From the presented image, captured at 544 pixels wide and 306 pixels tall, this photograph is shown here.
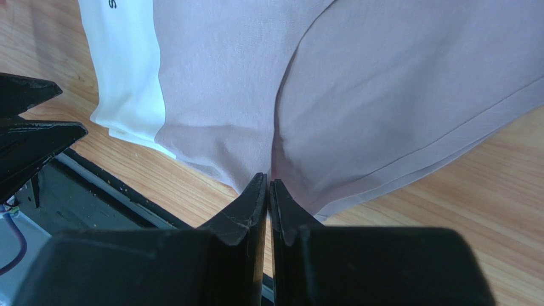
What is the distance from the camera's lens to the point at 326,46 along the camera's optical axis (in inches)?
5.16

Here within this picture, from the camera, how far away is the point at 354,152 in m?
0.143

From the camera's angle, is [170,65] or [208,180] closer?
[170,65]

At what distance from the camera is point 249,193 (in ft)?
0.380

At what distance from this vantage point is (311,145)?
15.1cm

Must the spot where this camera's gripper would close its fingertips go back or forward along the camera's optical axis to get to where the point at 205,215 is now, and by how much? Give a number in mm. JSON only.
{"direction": "forward", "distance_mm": 68}

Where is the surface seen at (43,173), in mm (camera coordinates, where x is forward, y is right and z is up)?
(308, -255, -24)

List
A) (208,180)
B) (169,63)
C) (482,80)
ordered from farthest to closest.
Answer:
(208,180) > (169,63) > (482,80)

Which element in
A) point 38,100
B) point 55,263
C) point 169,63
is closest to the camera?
point 55,263

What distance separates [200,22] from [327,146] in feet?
0.327

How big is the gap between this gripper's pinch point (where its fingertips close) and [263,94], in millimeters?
49

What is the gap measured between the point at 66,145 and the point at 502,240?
272mm

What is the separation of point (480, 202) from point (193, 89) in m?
0.167

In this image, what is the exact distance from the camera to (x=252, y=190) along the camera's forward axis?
12.0 centimetres

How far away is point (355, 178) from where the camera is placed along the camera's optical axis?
0.148 metres

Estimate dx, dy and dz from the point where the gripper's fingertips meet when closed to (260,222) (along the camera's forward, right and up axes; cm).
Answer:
(-4.9, -0.2, -0.9)

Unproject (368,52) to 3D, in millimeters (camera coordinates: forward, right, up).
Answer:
(124, 46, 45)

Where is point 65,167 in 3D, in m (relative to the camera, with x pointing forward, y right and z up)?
(0.296, -0.221, -0.017)

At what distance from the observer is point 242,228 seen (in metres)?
0.080

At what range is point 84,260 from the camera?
32 millimetres

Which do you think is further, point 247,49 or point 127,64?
point 127,64

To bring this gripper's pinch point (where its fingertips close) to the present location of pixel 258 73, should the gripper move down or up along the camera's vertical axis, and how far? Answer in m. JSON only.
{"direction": "up", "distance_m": 0.060}

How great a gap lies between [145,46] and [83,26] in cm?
6.3

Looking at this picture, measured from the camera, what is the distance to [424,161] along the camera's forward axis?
0.425 ft

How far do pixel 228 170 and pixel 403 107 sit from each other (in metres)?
0.106

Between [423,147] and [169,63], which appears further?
[169,63]

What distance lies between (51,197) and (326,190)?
331 millimetres
